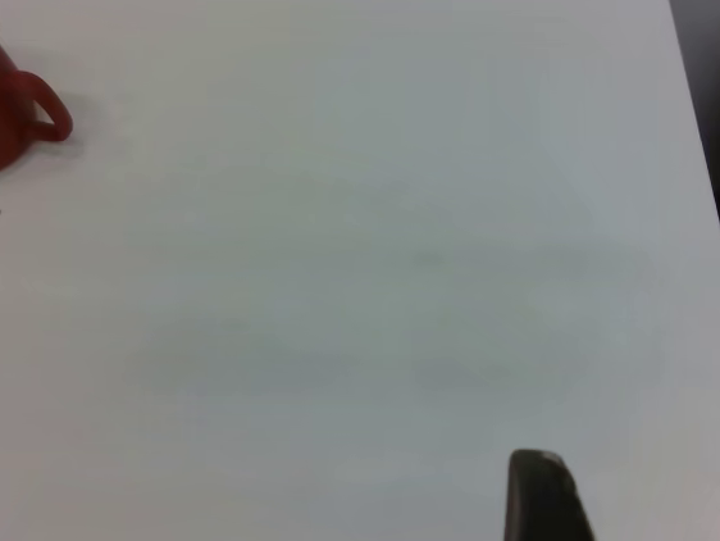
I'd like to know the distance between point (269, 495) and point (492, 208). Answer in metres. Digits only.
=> 0.261
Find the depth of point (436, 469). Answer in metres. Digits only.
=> 0.478
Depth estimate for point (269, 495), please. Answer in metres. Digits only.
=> 0.472
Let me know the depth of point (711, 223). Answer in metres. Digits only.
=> 0.567
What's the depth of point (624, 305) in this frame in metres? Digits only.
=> 0.535
